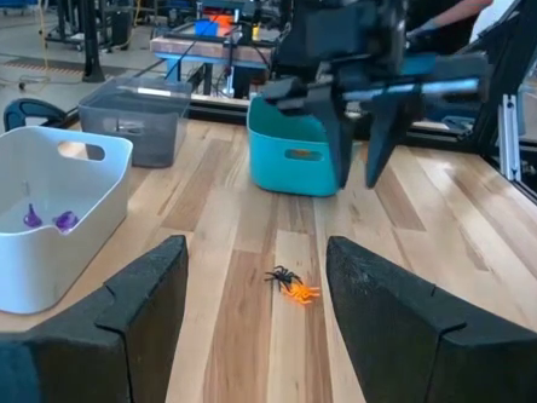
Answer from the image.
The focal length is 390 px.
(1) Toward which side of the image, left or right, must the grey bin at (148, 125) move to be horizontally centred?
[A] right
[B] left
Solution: A
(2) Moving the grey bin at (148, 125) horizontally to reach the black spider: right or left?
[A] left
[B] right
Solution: B
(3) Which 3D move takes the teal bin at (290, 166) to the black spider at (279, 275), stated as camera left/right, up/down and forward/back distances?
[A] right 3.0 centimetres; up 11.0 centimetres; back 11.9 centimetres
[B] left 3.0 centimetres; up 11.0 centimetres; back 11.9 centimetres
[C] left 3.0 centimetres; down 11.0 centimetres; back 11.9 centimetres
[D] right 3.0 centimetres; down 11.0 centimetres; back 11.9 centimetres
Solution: C
